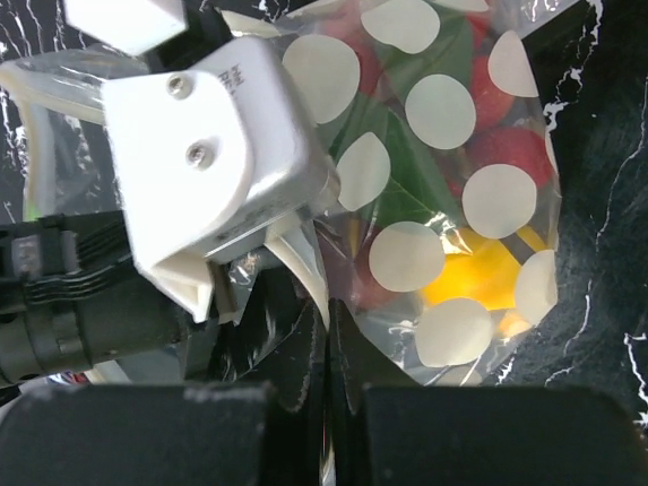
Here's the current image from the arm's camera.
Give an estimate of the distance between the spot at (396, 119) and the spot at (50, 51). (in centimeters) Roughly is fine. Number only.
38
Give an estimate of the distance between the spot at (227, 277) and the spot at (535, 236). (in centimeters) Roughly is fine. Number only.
12
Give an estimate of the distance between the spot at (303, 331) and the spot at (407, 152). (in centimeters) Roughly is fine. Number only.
8
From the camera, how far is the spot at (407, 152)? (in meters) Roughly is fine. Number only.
0.16
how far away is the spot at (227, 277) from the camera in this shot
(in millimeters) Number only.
137
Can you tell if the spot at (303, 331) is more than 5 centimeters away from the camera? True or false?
true
